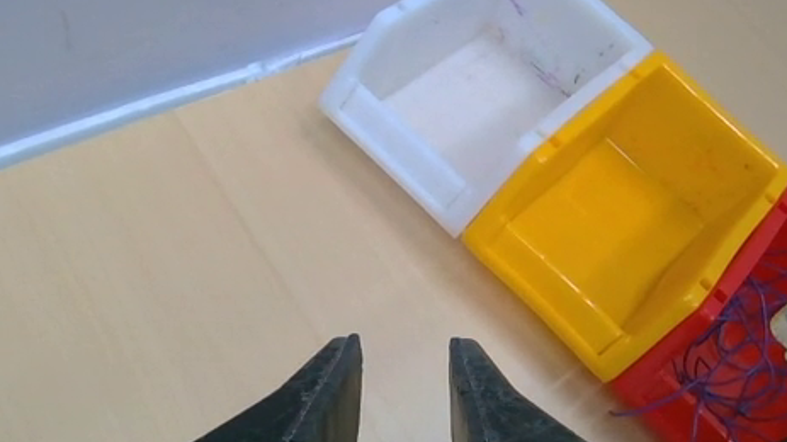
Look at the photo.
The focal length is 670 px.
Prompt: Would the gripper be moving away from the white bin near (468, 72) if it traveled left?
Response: Yes

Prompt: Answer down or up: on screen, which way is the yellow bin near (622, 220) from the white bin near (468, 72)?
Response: down

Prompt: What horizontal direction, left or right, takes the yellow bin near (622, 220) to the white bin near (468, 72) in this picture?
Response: left

